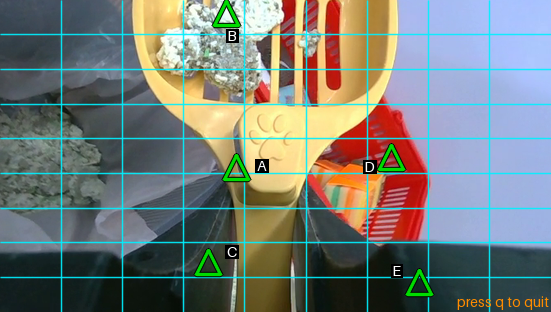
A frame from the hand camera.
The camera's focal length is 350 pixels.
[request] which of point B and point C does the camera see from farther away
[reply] Point B
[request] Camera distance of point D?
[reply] 691 mm
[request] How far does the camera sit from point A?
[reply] 120 mm
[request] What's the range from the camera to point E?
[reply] 33 mm
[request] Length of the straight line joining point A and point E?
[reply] 91 mm
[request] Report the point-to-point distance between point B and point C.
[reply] 112 mm
